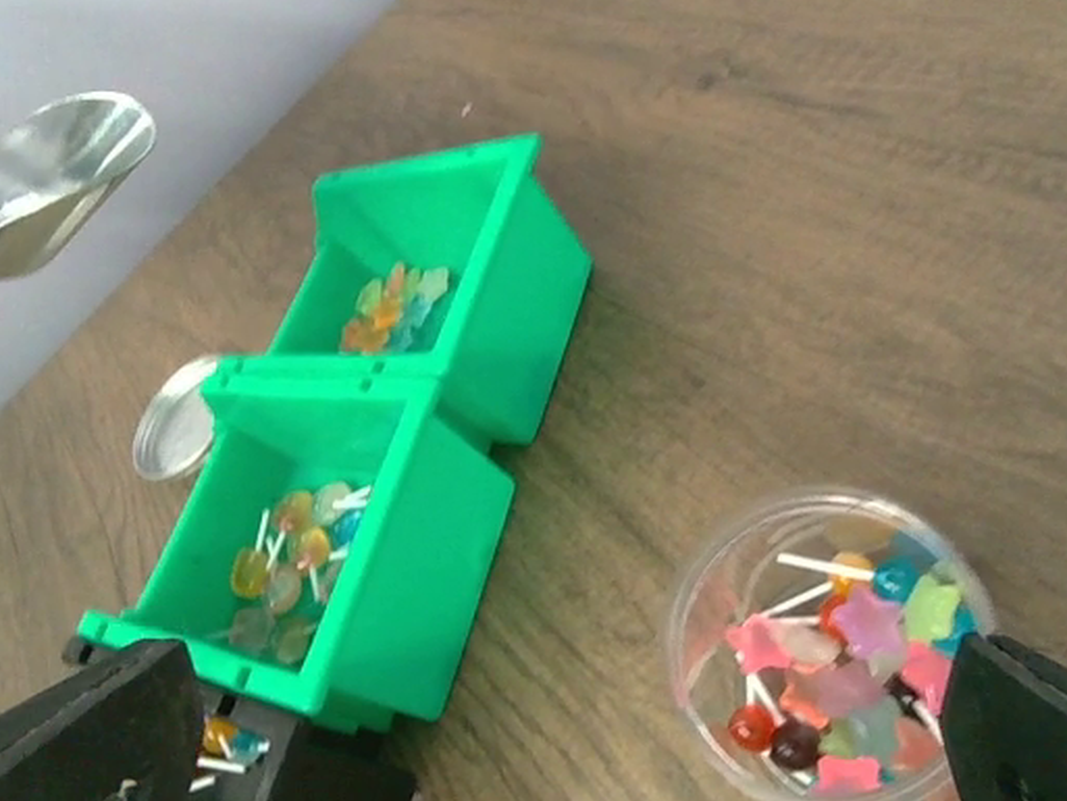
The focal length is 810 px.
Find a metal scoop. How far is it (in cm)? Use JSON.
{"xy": [23, 194], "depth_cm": 34.4}
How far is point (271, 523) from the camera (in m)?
0.406
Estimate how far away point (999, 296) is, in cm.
29.4
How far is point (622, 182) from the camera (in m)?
0.428
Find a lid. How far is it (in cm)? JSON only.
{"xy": [175, 429], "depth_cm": 51.2}
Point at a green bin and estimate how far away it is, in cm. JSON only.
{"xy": [387, 643], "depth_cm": 28.7}
